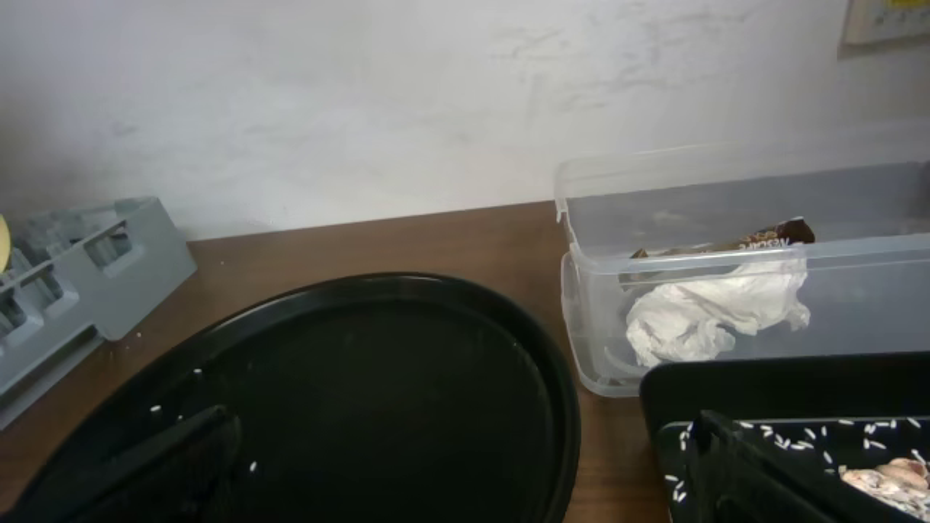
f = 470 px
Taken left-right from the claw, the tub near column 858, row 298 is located 0.219 metres right.
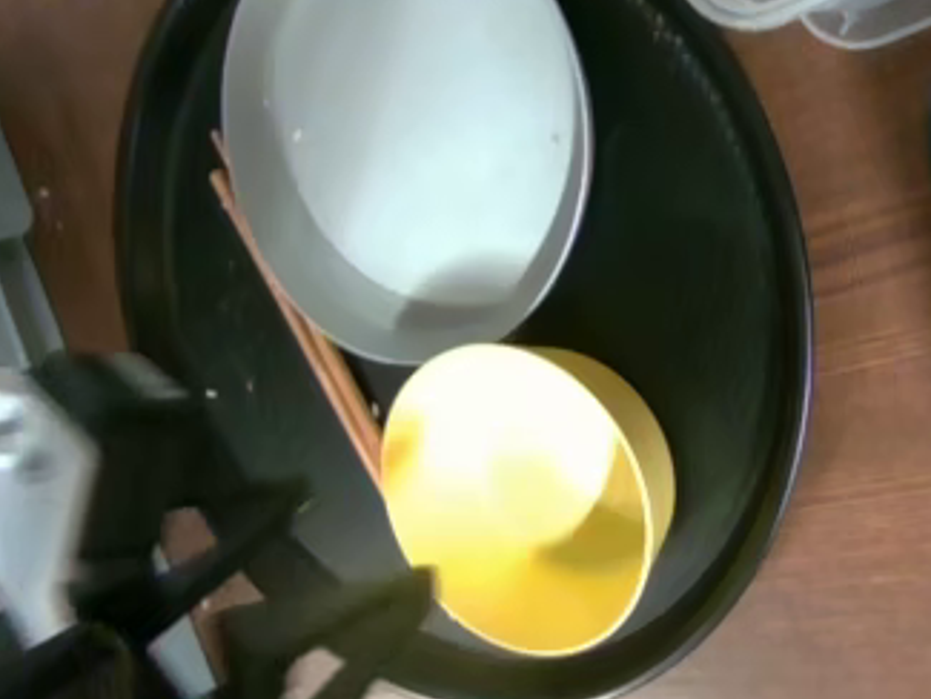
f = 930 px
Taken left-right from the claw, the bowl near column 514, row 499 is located 0.023 metres left.
